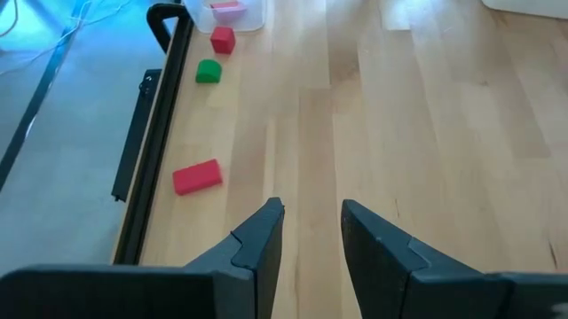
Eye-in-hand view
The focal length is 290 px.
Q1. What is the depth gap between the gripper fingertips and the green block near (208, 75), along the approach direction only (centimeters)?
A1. 37.5 centimeters.

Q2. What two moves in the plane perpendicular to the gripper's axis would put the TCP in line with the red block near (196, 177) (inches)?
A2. 5.1 inches to the left / 3.6 inches down.

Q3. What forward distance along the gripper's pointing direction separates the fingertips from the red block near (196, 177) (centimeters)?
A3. 24.9 centimeters.

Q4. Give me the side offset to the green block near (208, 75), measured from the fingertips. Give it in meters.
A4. 0.136 meters to the left.

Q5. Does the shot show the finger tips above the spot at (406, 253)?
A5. Yes.

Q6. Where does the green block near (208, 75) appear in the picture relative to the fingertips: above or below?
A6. Above.

